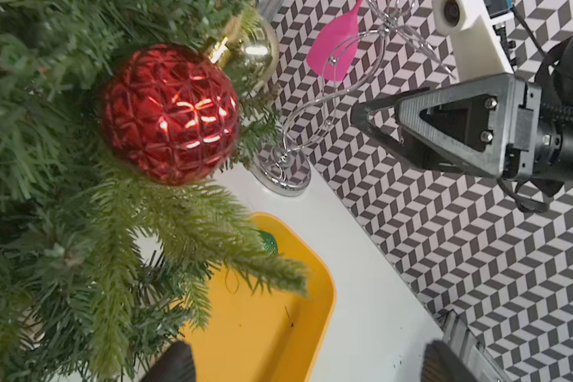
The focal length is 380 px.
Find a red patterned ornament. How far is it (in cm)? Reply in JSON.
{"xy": [170, 112], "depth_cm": 13.8}
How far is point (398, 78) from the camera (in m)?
0.748
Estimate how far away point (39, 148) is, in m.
0.130
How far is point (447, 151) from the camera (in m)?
0.250
